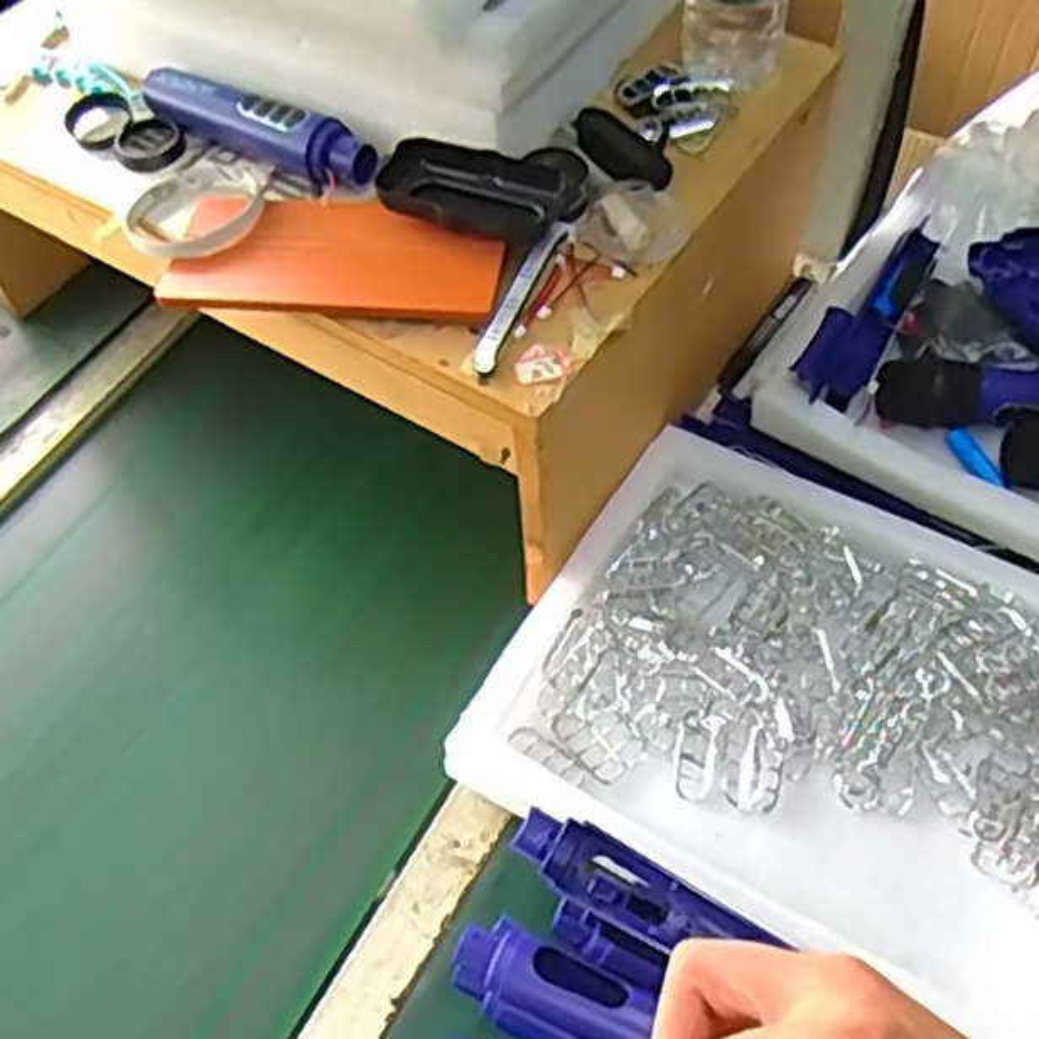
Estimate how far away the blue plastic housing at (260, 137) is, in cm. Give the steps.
Edges: (147, 75), (374, 176)
True size ≈ 15.5 cm
Size in the image = √((374 - 147)² + (176 - 75)²) = 248 px
Focal length ≈ 1080 px
Depth = focal length × true size / size in the image = 1080 × 15.5 / 248 = 67.5 cm
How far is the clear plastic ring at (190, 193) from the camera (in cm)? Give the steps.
Edges: (122, 217), (263, 212)
True size ≈ 8.5 cm
Size in the image = √((263 - 122)² + (217 - 212)²) = 141 px
Depth = focal length × true size / size in the image = 1080 × 8.5 / 141 = 65.1 cm
